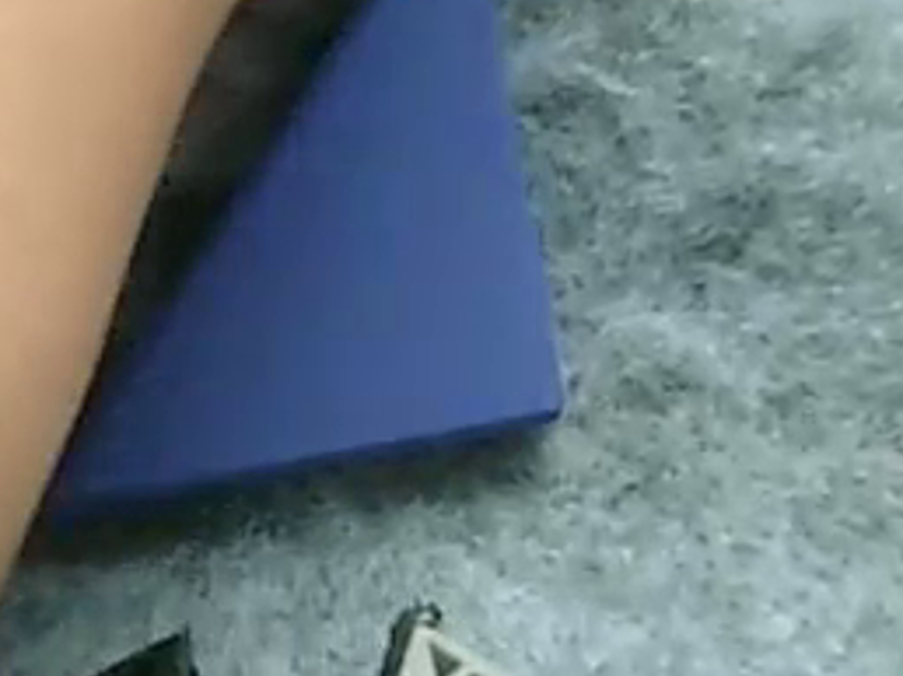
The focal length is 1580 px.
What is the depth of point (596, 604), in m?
0.139
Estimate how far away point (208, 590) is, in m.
0.141
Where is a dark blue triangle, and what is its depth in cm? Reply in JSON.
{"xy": [362, 313], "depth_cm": 13.5}
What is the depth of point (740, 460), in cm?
14.0
